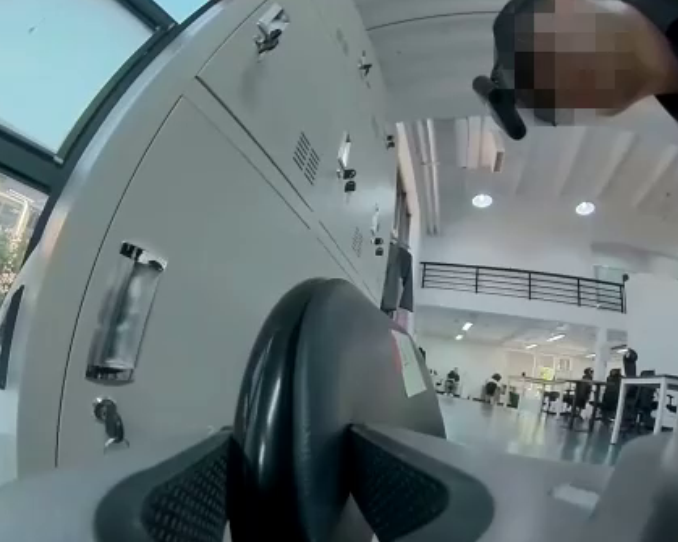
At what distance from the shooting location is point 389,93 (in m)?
1.854

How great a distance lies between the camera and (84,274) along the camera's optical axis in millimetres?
106

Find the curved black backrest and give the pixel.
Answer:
(309,387)

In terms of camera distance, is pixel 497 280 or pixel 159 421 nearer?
pixel 159 421

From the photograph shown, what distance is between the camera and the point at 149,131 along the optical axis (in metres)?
0.144

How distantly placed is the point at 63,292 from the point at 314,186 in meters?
0.365

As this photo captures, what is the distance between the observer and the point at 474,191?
6.356 metres

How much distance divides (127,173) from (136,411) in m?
0.184

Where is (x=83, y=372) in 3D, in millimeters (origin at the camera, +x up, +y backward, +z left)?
(-63, -97, 165)

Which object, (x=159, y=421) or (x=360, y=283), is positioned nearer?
(x=159, y=421)

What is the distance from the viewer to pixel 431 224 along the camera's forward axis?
24.866 ft

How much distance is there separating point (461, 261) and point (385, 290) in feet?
20.575

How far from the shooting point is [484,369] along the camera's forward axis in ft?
21.464

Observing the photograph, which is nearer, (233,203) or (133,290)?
(133,290)

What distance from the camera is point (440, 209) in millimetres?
7202

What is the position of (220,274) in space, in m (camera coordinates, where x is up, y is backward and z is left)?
(-0.001, -0.221, 0.115)

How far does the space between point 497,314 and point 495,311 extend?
0.367 feet

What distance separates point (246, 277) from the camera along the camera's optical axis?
0.843 feet
